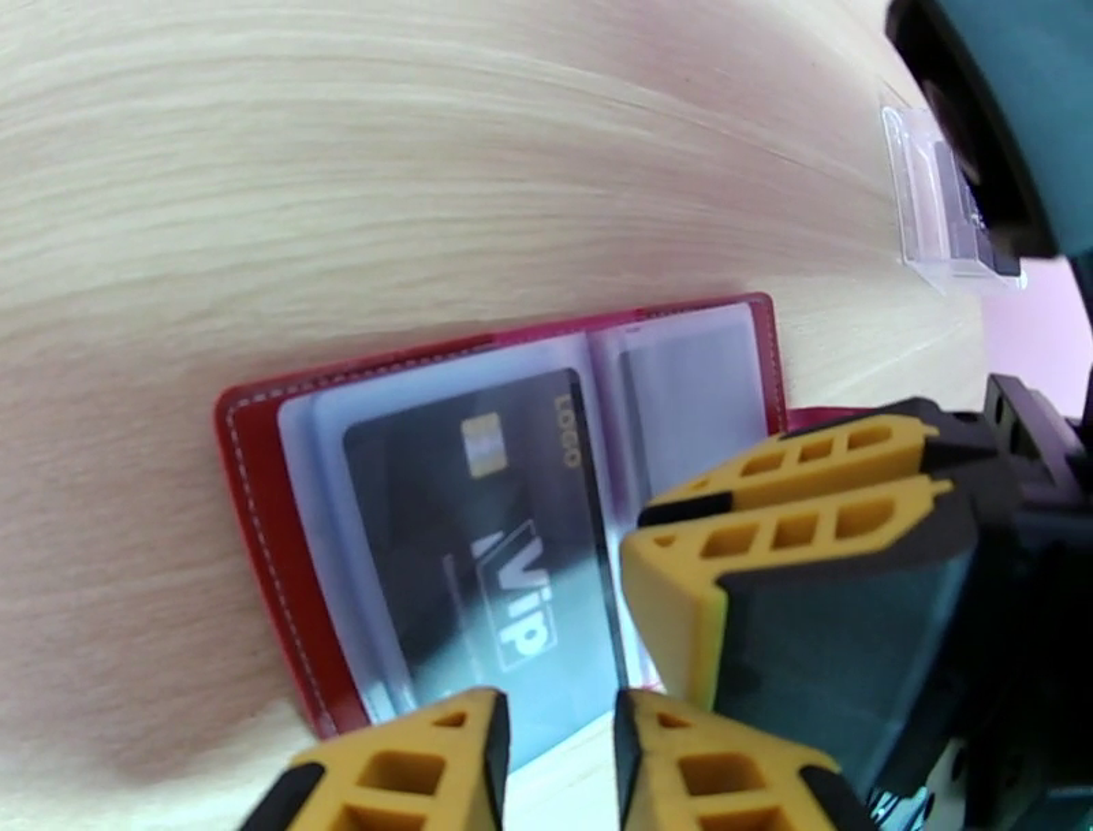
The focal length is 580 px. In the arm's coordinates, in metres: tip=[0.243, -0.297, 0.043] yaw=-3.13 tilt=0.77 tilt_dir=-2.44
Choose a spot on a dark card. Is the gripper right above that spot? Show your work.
Dark card: pixel (465, 547)
Where the gripper would land: (484, 658)
Gap right in the image ≈ -0.005 m
Gap up in the image ≈ 0.025 m
Image right, in the arm's axes = (cos(yaw), sin(yaw)) = (cos(-3.13), sin(-3.13)) = (-1.000, -0.012)
Image up, in the arm's axes = (-sin(yaw), cos(yaw)) = (0.012, -1.000)
Move = gap right × image right + gap up × image up = -0.005 × (-1.000, -0.012) + 0.025 × (0.012, -1.000) = (0.005, -0.025) m
Target = tip + move = (0.243, -0.297) + (0.005, -0.025) = (0.248, -0.322) m
Distance to move = √(0.005² + (-0.025)²) = 0.025 m
Lined up (within 0.02 m)? 0.025 ≥ 0.02, so no
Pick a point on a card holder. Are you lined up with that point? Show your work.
Card holder: pixel (260, 520)
Where the gripper would land: (484, 658)
Gap right in the image ≈ -0.044 m
Gap up in the image ≈ 0.033 m
Image right, in the arm's axes = (cos(yaw), sin(yaw)) = (cos(-3.13), sin(-3.13)) = (-1.000, -0.012)
Image up, in the arm's axes = (-sin(yaw), cos(yaw)) = (0.012, -1.000)
Move = gap right × image right + gap up × image up = -0.044 × (-1.000, -0.012) + 0.033 × (0.012, -1.000) = (0.044, -0.032) m
Target = tip + move = (0.243, -0.297) + (0.044, -0.032) = (0.287, -0.329) m
Distance to move = √(0.044² + (-0.032)²) = 0.054 m
Lined up (within 0.02 m)? 0.054 ≥ 0.02, so no
